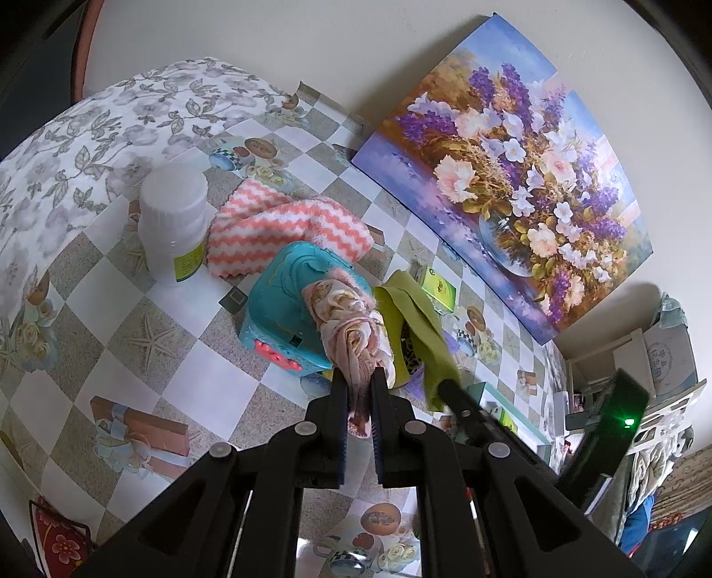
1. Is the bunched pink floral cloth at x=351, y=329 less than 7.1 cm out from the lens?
no
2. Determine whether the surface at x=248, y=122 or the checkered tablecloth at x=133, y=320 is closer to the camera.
the checkered tablecloth at x=133, y=320
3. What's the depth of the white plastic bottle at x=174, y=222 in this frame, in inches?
roughly 5.6 in
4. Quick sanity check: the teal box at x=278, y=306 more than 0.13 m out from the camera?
yes
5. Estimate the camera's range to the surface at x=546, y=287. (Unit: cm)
roughly 46.9 cm
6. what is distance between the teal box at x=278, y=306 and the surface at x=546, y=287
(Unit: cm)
roughly 54.1 cm
